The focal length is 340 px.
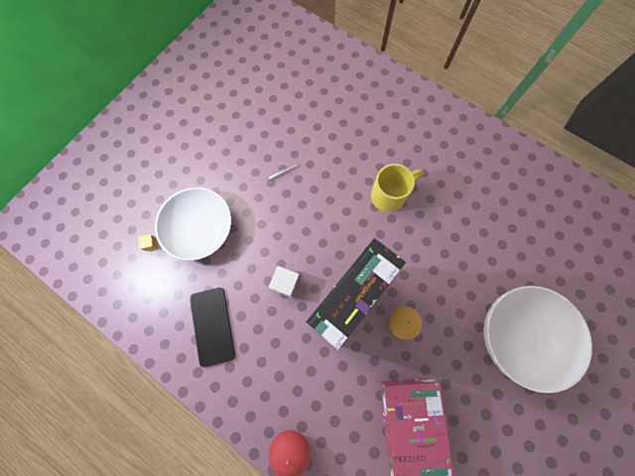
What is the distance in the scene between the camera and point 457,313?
27.18 inches

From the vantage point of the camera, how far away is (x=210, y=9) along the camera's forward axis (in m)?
0.905

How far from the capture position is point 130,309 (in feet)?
2.304

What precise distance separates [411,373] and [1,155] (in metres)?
0.937

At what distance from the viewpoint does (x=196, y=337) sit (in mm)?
678

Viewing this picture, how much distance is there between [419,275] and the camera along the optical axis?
0.712 metres

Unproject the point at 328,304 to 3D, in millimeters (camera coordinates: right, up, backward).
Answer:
(16, -95, -481)

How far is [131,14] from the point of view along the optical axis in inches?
29.55

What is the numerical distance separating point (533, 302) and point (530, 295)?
2.3 centimetres

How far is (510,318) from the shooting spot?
682 mm

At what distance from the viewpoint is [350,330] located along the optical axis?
1.548 ft

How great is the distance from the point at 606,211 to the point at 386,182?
1.576 ft

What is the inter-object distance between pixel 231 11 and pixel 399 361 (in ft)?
3.137

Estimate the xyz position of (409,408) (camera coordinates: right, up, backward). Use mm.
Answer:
(159, -294, -589)

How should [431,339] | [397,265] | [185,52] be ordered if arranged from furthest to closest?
[185,52]
[431,339]
[397,265]

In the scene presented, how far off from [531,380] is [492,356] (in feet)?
0.318

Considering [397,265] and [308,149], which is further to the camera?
[308,149]

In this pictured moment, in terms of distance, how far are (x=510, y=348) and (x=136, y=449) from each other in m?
1.585

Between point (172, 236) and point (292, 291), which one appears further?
point (172, 236)

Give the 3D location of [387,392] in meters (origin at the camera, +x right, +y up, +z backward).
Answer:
(0.122, -0.270, -0.596)

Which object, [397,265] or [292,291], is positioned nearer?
[397,265]

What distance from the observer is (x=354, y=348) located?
676 millimetres

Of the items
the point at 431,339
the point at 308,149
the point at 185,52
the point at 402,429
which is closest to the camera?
the point at 402,429
